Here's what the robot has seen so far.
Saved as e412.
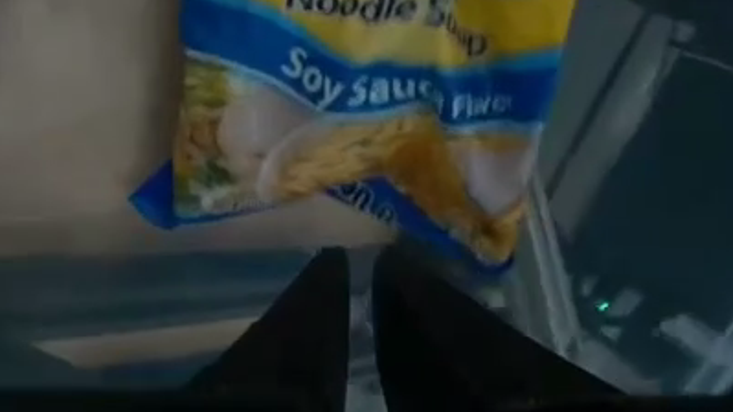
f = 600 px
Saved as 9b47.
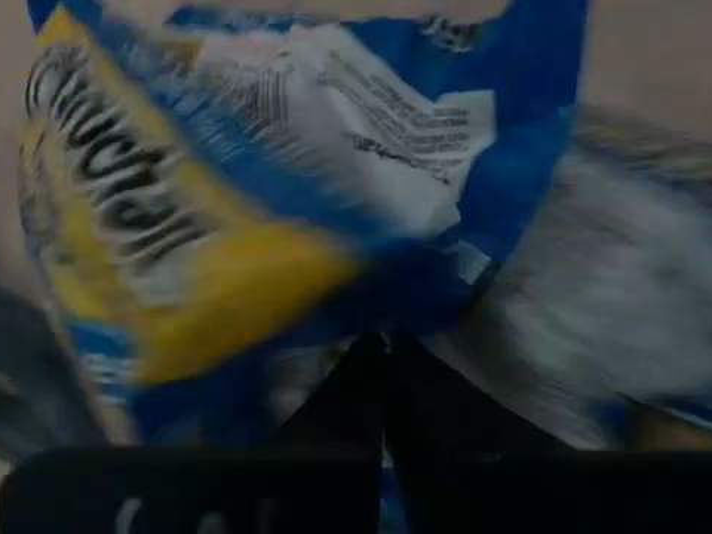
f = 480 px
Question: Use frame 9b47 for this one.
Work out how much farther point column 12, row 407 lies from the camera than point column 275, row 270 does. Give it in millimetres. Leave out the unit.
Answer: 138

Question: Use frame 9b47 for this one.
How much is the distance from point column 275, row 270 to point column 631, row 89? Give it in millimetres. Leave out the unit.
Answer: 140

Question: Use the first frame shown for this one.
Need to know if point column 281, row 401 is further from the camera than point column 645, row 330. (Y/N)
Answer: N

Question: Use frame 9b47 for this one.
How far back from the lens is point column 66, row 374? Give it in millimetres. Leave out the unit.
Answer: 209

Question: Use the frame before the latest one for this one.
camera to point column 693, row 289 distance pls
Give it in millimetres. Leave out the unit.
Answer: 208

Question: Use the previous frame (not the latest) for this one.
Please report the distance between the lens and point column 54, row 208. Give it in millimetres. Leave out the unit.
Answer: 188

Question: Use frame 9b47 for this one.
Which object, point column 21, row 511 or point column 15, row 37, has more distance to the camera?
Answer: point column 15, row 37

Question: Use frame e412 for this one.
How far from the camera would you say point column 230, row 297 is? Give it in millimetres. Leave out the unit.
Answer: 263

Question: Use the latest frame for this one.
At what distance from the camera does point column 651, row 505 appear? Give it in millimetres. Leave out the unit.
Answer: 36

